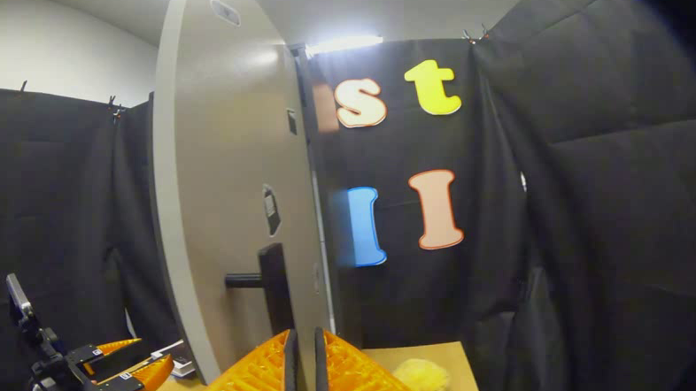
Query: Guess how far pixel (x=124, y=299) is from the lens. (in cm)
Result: 96.1
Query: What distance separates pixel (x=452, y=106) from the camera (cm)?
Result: 94.5
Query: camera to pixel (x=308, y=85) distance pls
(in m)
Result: 0.434
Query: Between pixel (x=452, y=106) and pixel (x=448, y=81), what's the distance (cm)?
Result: 12.2
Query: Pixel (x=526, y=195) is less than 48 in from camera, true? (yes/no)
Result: Yes
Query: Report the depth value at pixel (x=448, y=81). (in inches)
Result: 37.5
